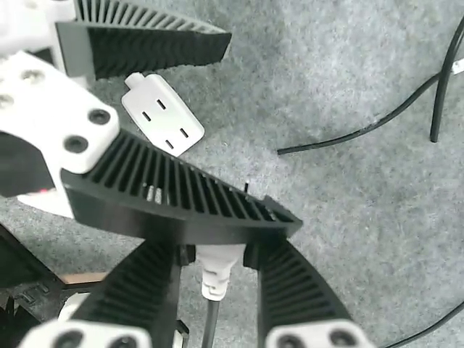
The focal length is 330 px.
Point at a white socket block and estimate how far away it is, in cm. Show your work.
Pixel: (163, 123)
Edges: (139, 127), (179, 96)
Size in pixels = √((179 − 139)² + (127 − 96)²) = 51 px
Physical size ≈ 3.2 cm
Depth = focal length × physical size ÷ size in pixels = 330 × 3.2 ÷ 51 = 20.7 cm
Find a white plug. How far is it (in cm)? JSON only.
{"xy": [216, 278], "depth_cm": 12.4}
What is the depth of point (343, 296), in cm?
27.9
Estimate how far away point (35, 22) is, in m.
0.100
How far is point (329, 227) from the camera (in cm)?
25.7
